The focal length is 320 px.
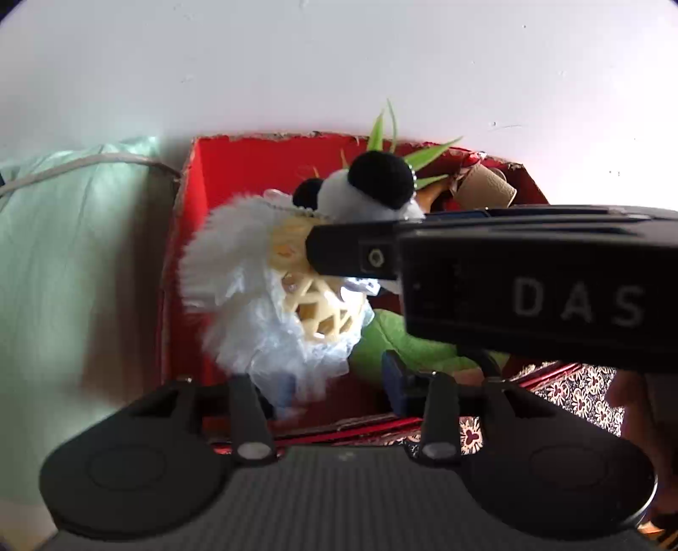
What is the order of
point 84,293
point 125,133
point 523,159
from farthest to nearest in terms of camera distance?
point 523,159 → point 125,133 → point 84,293

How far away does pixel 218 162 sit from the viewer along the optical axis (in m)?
0.219

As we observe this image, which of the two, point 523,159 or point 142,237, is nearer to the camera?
point 142,237

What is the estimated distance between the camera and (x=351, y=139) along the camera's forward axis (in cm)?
22.9

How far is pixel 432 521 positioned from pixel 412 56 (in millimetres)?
248

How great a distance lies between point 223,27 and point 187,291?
171mm

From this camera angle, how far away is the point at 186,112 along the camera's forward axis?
0.192 metres

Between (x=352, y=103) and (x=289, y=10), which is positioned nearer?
(x=289, y=10)

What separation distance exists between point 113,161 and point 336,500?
25.2cm

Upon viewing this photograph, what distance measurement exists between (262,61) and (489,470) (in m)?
0.240

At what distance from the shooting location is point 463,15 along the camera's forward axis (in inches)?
6.11

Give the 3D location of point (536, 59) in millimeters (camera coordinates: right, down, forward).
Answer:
(153, -179, 181)

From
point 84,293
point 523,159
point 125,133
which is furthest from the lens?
point 523,159

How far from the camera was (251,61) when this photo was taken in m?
0.172

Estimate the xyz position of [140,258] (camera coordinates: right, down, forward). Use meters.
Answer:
(-0.149, -0.014, 0.189)

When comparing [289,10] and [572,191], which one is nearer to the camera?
[289,10]

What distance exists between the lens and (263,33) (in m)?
0.157

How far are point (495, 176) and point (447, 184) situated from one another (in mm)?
45

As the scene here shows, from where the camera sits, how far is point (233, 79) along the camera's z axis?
181 mm

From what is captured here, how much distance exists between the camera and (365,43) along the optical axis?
0.571 feet

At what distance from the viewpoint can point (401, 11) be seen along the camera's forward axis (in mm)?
153

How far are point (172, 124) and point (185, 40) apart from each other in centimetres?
7.1

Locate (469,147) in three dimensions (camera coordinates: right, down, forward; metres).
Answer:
(0.109, -0.120, 0.260)
